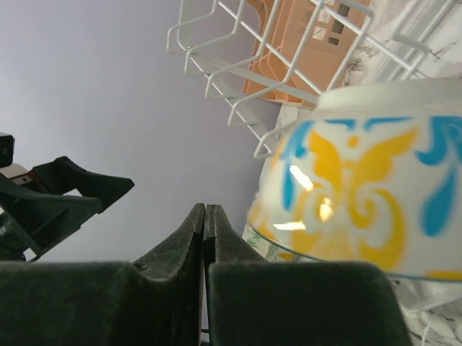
Question: What is the depth value of the dish rack at pixel x=427, y=3?
Answer: Around 0.251 metres.

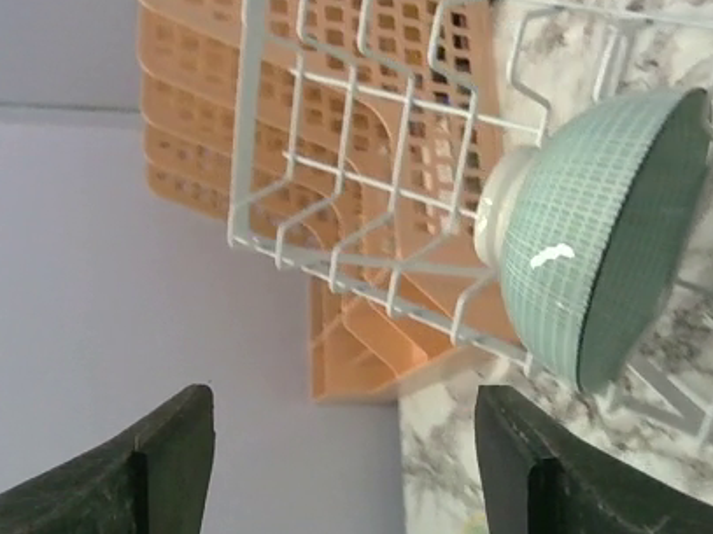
Question: What is the depth value of the teal bowl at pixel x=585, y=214?
Answer: Around 0.205 metres.

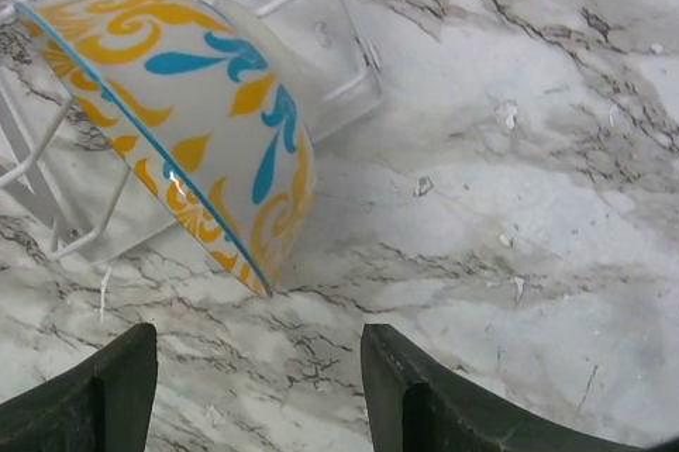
Question: What is the depth value of the blue-and-orange patterned bowl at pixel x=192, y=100?
Answer: Around 0.140 metres.

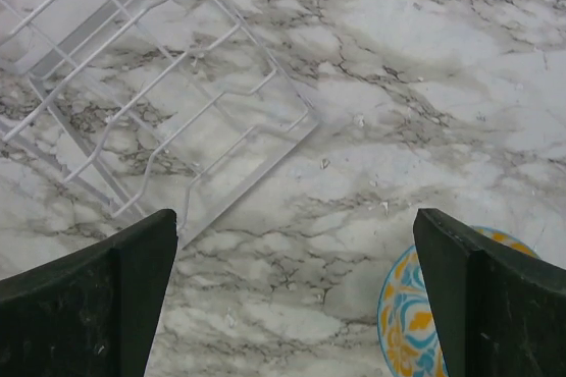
Question: What is the depth value of the dish rack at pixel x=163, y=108?
Answer: Around 0.335 metres.

